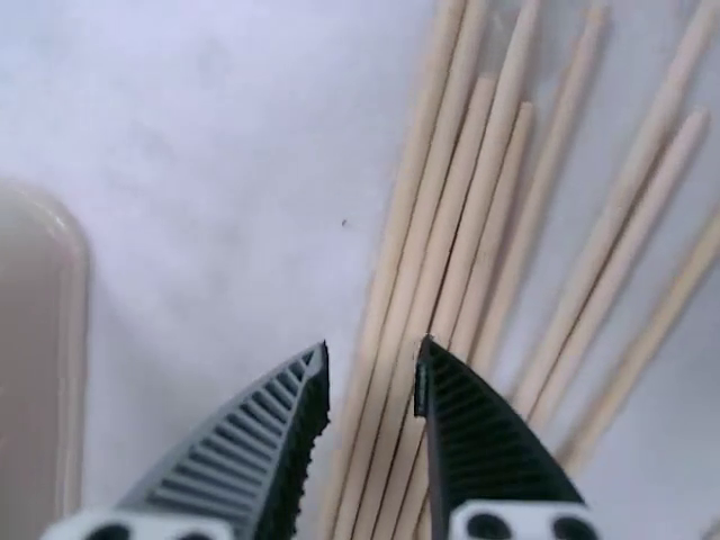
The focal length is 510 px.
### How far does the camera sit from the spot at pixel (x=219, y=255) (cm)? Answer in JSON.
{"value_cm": 14.6}

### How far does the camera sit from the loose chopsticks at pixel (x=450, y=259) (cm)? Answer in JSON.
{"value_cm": 13.6}

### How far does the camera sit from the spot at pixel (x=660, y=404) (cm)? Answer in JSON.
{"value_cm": 13.7}

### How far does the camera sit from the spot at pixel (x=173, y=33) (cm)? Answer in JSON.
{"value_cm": 13.2}

